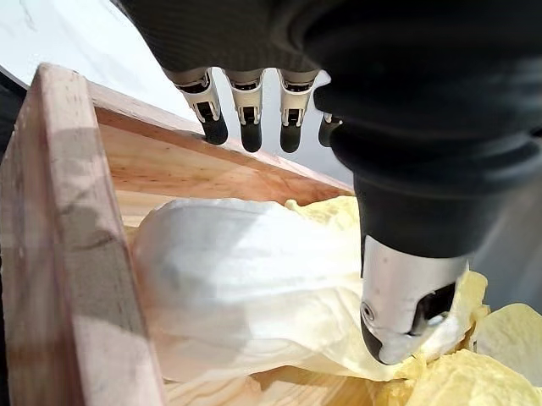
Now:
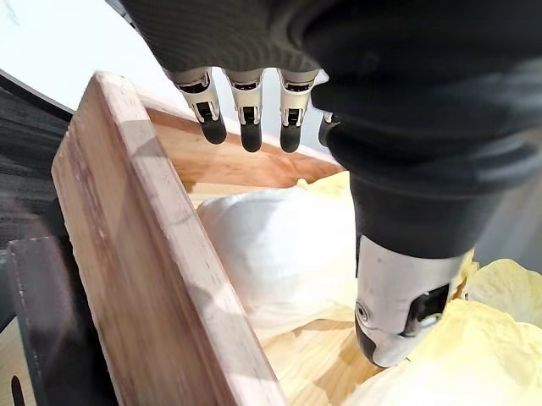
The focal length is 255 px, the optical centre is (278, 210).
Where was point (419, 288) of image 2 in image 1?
on the gripper
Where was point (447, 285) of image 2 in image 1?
on the gripper
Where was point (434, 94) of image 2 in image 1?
on the gripper
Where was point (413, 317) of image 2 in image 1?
on the gripper
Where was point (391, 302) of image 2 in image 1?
on the gripper
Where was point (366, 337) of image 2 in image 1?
on the gripper
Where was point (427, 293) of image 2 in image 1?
on the gripper
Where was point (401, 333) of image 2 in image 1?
on the gripper
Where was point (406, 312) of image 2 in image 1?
on the gripper
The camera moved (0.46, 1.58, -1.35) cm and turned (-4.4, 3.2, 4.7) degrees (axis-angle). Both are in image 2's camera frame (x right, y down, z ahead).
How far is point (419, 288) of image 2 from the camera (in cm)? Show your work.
Match in image 1: it moves with the camera, so can't triangulate
Estimated depth ≈ 7.4 cm
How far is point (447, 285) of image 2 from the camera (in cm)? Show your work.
Match in image 1: it moves with the camera, so can't triangulate
Estimated depth ≈ 7.3 cm
